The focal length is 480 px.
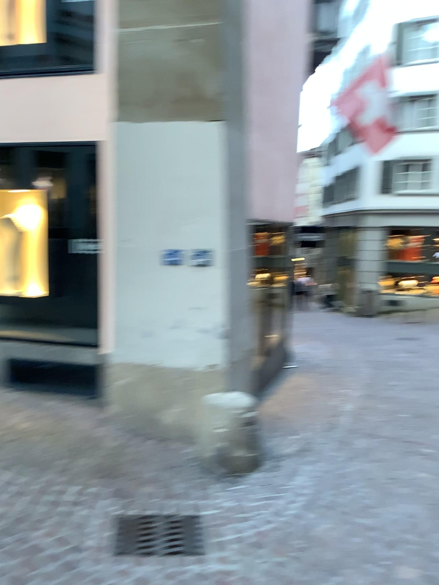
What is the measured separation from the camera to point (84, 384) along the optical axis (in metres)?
4.21

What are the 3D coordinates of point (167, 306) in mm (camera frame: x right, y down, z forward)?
(-397, 155, 3729)

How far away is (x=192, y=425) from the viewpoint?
3734 mm

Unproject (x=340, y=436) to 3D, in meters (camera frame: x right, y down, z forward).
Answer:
(1.11, 1.37, 4.42)

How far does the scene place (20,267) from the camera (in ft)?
15.1

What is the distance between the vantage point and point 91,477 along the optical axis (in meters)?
3.12

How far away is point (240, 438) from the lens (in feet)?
11.3

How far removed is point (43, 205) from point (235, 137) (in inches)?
84.7

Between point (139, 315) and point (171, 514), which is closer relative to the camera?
point (171, 514)

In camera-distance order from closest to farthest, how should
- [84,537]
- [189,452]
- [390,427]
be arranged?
[84,537] < [189,452] < [390,427]

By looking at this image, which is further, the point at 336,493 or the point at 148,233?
the point at 148,233

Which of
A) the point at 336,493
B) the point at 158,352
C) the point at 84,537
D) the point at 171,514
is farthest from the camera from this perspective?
the point at 158,352

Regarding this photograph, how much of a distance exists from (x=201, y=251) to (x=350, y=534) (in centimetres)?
208

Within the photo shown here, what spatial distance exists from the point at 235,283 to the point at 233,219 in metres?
0.47

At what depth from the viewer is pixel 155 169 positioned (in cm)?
367

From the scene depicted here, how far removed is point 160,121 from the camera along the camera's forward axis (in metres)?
3.63

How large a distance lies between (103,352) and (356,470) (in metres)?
2.22

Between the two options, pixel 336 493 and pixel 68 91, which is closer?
pixel 336 493

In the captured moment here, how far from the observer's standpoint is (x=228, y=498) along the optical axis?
3.06 m

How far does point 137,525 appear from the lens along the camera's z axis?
2.70m

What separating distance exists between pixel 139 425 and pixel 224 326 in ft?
3.43

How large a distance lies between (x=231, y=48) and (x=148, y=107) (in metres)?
0.74

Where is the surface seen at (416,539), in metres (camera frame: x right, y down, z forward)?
(1.12, 1.43, 2.74)
